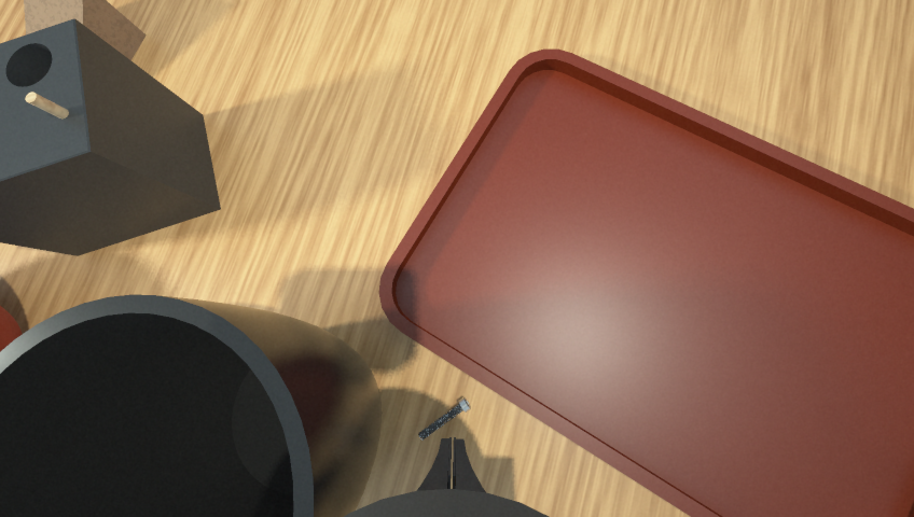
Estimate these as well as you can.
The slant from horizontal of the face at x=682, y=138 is 0°.
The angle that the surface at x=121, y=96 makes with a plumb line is 0°.
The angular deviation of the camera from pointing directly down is 11°.
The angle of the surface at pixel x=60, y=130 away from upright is 90°.
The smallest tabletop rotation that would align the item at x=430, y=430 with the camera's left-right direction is 35°.
